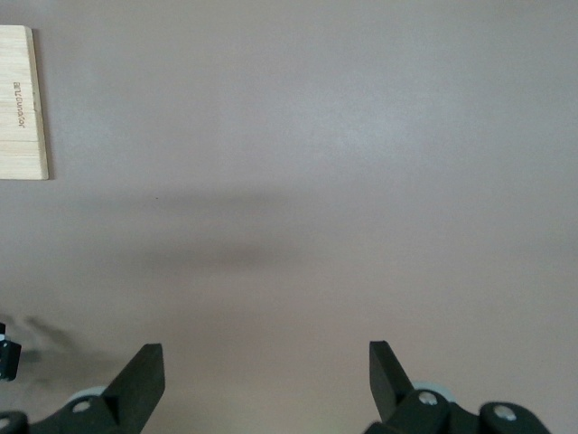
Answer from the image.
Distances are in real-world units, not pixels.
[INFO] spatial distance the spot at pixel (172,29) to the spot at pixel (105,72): 5.1 in
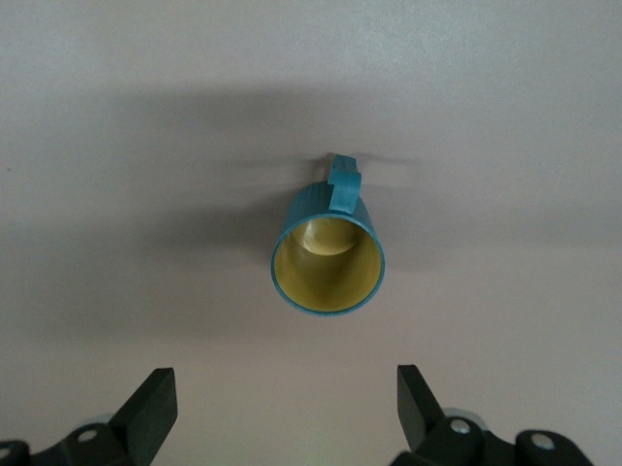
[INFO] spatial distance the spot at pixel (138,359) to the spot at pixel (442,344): 13.7 in
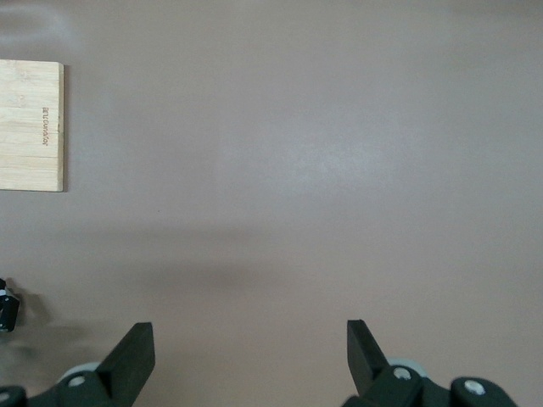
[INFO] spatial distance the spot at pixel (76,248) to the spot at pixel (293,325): 17.6 in
